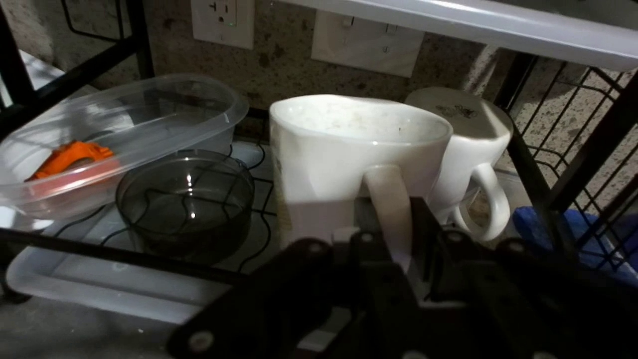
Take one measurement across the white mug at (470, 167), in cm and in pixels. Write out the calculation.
Physical size ≈ 14.6 cm
Opposite edges: (453, 90), (487, 240)
Size in pixels = √((487 − 453)² + (240 − 90)²) = 154 px
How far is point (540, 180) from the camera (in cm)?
28.7
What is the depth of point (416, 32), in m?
0.38
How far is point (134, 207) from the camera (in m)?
0.30
